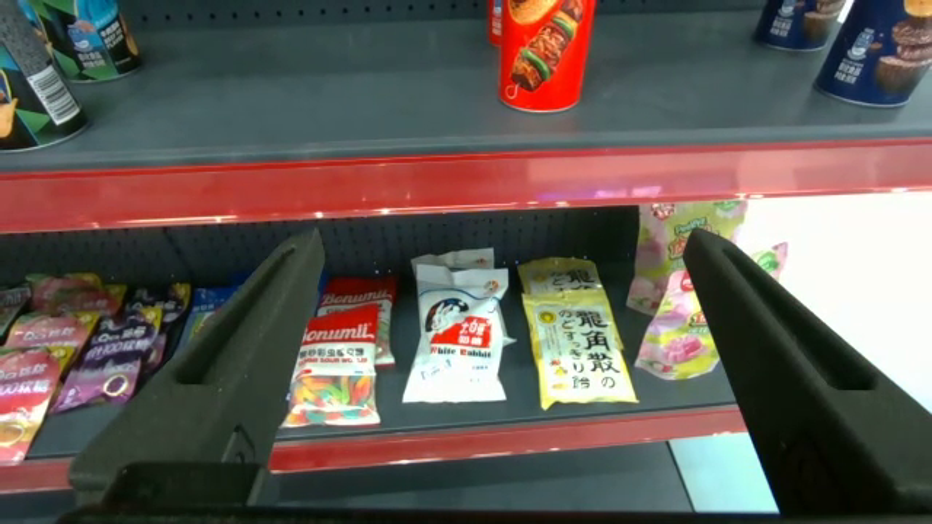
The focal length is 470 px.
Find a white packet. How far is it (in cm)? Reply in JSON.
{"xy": [457, 358], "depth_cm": 69.4}
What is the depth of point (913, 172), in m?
0.363
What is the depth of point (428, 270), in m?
0.773
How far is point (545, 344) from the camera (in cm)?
72.7
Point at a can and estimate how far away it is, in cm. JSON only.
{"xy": [545, 24], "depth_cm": 32.2}
